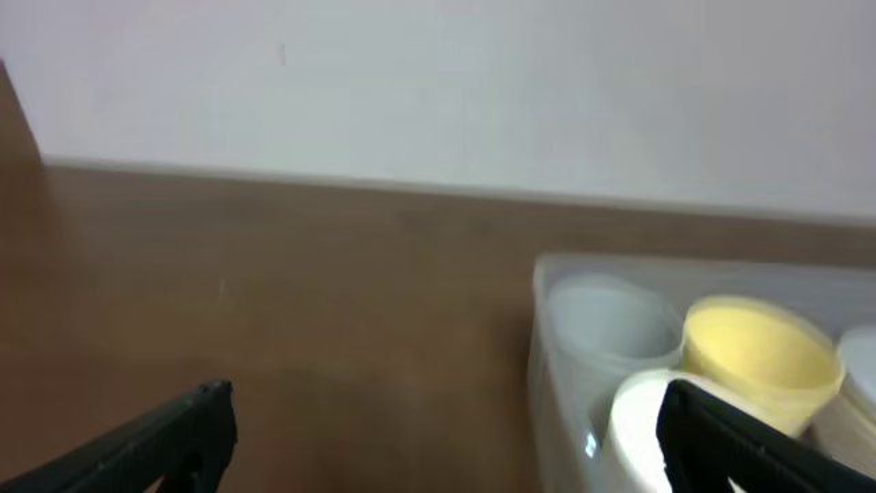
How far must you still advance to be level with the container at pixel [758, 349], in centimetres?
About 13.7 centimetres
I need to center on the container at pixel [758, 349]. Shift left or right?
Right
